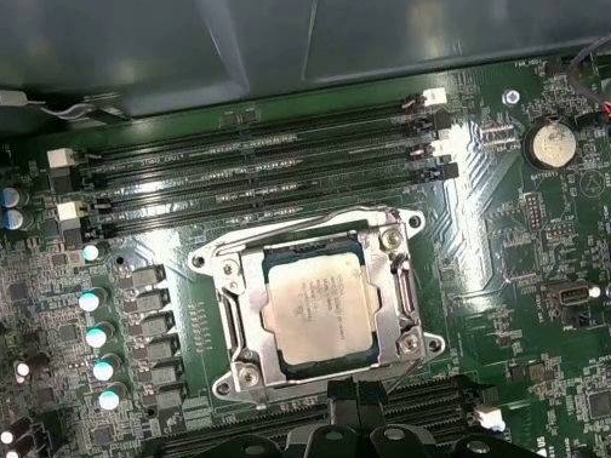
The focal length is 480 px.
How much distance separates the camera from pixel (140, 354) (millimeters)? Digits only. 209
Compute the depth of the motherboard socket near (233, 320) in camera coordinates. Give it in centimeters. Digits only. 20.6
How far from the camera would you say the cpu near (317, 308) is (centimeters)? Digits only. 20.3
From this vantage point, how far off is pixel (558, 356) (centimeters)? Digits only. 21.8
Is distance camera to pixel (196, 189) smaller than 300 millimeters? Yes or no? Yes.
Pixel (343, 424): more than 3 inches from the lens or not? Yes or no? Yes.
